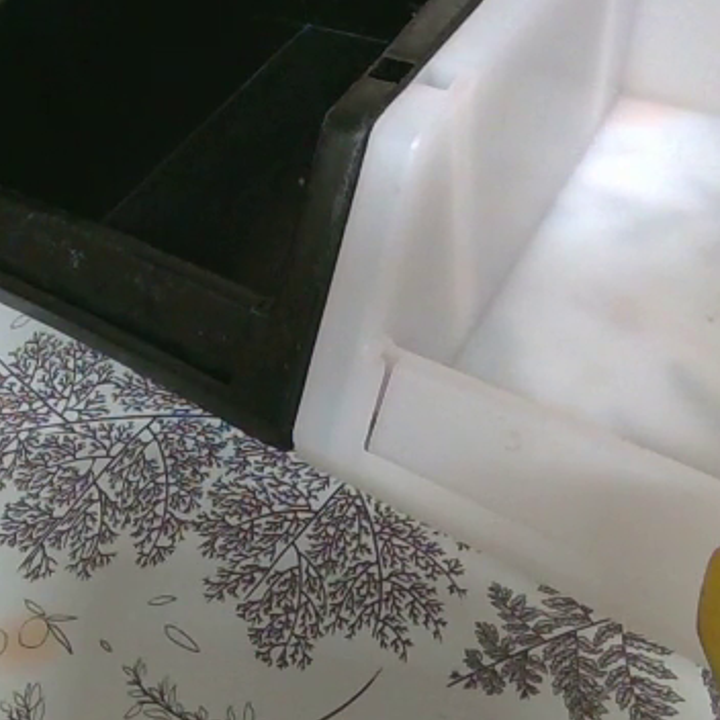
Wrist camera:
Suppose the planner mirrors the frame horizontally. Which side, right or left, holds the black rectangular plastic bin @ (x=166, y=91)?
right
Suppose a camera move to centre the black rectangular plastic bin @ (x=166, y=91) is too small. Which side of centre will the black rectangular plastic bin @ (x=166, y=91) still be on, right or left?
left
